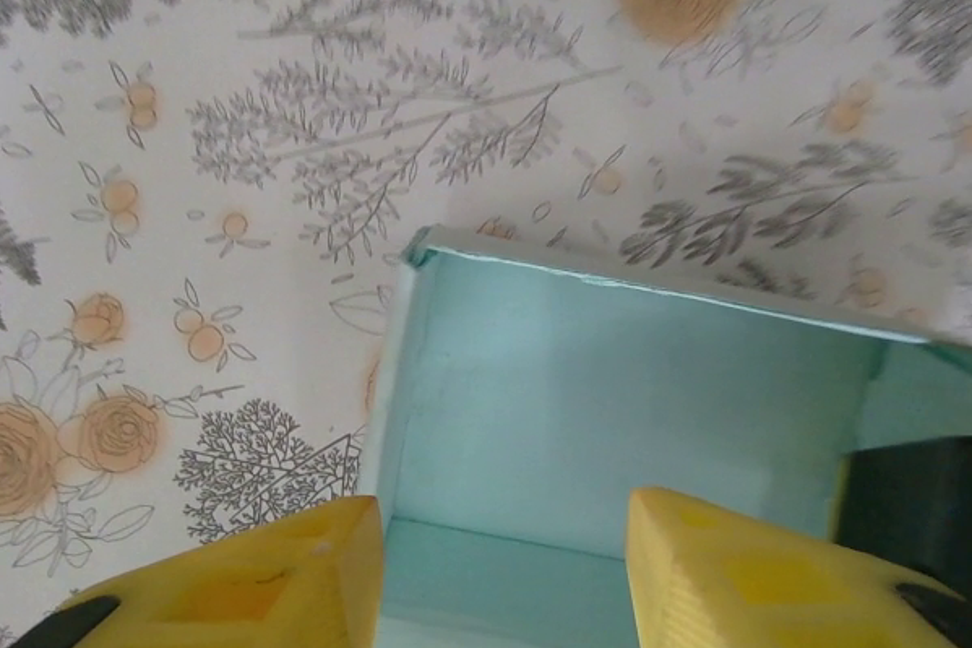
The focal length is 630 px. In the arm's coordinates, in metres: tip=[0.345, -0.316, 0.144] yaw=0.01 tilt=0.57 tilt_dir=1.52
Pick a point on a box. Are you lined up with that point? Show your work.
Box: pixel (554, 382)
Going straight down, the gripper lands at: (487, 435)
Offset right in the picture ≈ 0.022 m
Offset up in the picture ≈ 0.018 m
Picture right, in the arm's axes = (cos(yaw), sin(yaw)) = (cos(0.01), sin(0.01)) = (1.000, 0.010)
Picture up, in the arm's axes = (-sin(yaw), cos(yaw)) = (-0.010, 1.000)
Move = offset right × picture right + offset up × picture up = 0.022 × (1.000, 0.010) + 0.018 × (-0.010, 1.000) = (0.022, 0.018) m
New position = tip + move = (0.345, -0.316) + (0.022, 0.018) = (0.367, -0.298) m
Length of the move = √(0.022² + 0.018²) = 0.028 m
Lined up (within 0.02 m)? 0.028 ≥ 0.02, so no
